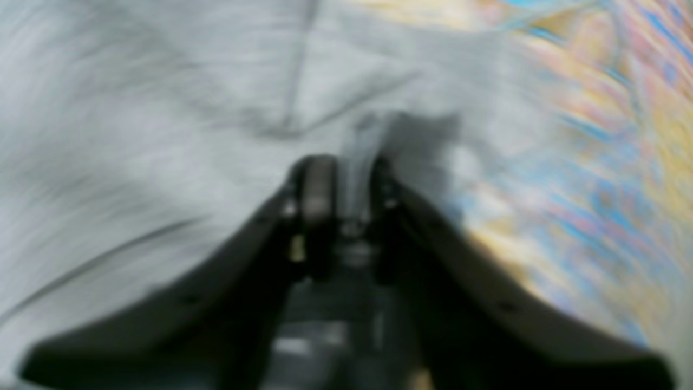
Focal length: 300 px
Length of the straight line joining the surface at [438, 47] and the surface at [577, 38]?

About 84 mm.

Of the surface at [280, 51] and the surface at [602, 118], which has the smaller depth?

The surface at [280, 51].

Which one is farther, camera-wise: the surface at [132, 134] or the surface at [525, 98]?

The surface at [525, 98].

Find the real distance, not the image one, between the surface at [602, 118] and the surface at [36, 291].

About 265 mm.

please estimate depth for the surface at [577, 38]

About 154 mm.

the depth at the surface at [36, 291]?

About 111 mm.

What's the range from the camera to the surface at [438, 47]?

About 133 mm.

